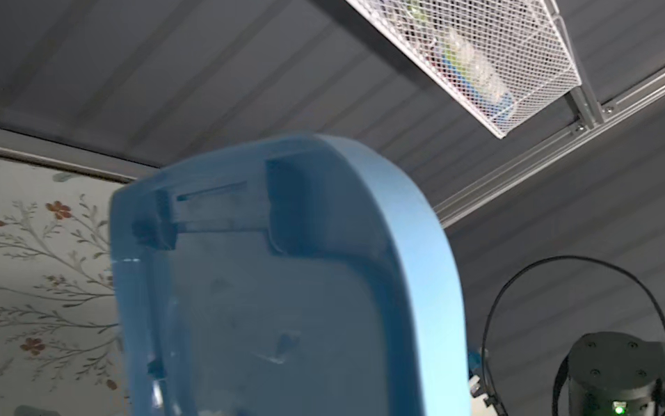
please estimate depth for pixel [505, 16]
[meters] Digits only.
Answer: 0.452
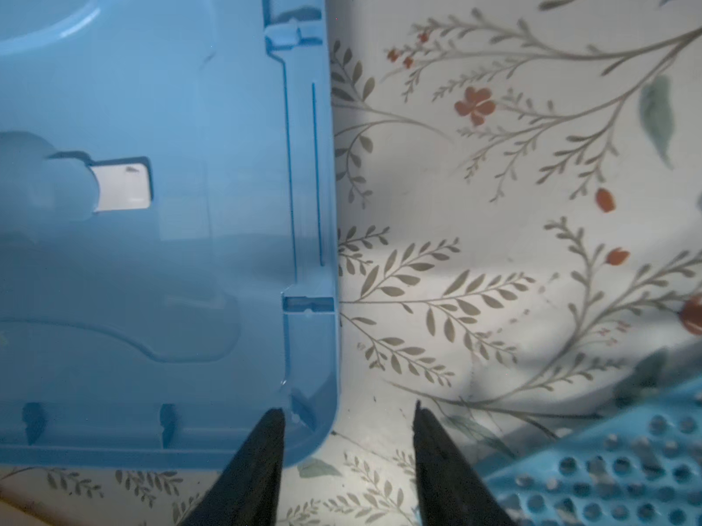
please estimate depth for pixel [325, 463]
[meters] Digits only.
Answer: 0.153
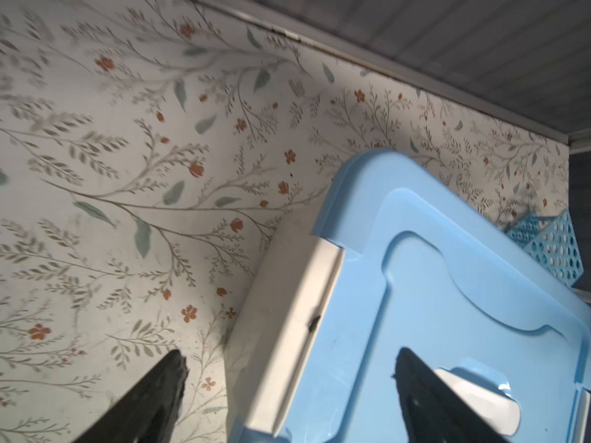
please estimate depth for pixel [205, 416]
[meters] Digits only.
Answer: 0.277
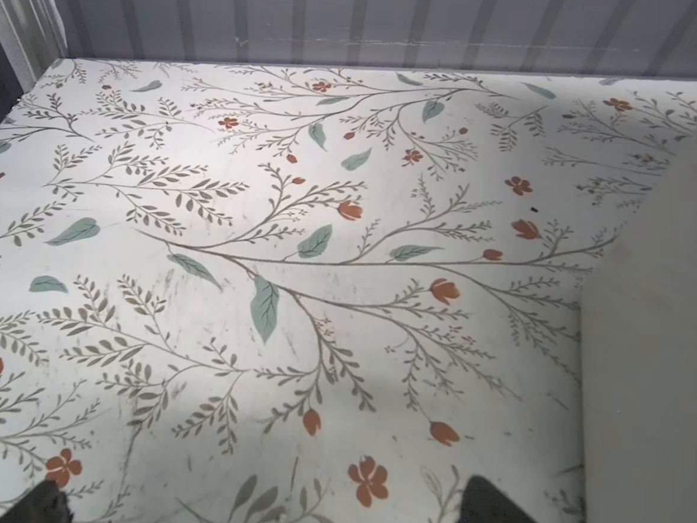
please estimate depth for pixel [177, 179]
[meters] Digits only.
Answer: 0.263
